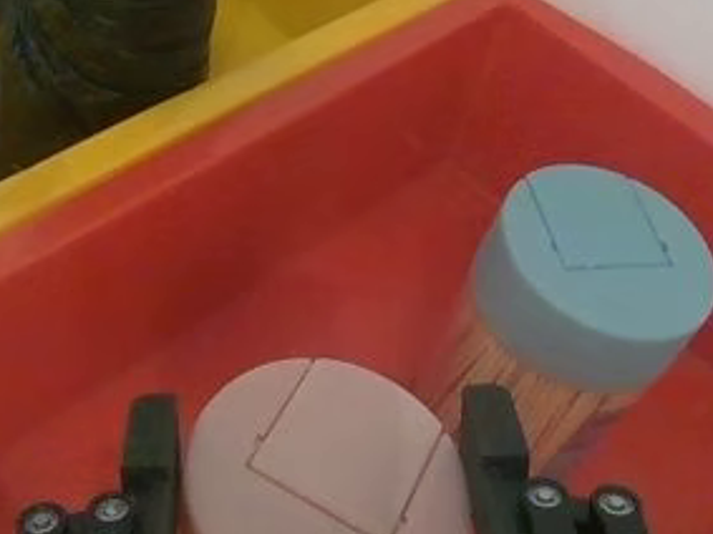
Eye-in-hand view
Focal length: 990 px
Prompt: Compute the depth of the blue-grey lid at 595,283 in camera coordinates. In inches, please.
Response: I'd estimate 8.0in.

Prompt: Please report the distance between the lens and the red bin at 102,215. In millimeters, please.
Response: Looks like 206mm.

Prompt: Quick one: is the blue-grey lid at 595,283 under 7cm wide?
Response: yes

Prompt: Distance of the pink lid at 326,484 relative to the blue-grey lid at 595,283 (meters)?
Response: I'd say 0.080m.

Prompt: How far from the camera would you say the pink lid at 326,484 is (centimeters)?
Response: The camera is 15.5cm from the pink lid at 326,484.

